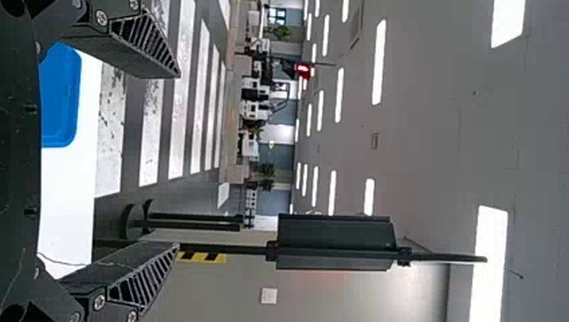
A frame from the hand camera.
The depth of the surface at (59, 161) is 44 cm.
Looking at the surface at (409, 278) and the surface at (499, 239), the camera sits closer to the surface at (499, 239).
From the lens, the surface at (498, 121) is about 199 cm away.
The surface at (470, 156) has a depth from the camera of 224 cm.
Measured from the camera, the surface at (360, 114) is 492 cm away.
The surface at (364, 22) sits 505 cm from the camera.
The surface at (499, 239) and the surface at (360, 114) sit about 328 cm from each other.
